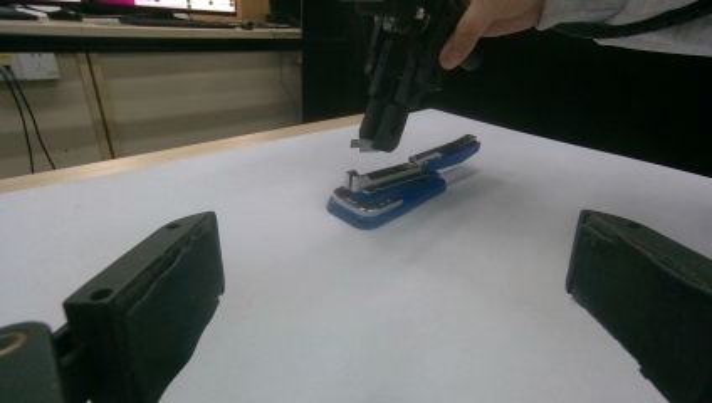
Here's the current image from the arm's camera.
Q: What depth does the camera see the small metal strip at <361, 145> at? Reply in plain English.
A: It's 0.32 m away.
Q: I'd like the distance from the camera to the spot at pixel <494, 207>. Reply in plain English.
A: About 0.37 m from the camera.
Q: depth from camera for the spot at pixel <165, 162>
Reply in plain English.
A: Roughly 0.44 m from the viewpoint.
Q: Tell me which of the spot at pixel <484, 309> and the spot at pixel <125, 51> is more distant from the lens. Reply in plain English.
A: The spot at pixel <125, 51>, I'd say.
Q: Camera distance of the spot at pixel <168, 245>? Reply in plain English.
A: About 0.07 m from the camera.
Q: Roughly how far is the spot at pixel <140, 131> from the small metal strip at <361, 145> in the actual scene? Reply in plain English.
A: My estimate is 1.34 m.
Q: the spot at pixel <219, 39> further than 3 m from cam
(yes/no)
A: No.
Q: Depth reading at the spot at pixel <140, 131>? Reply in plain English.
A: Roughly 1.36 m.
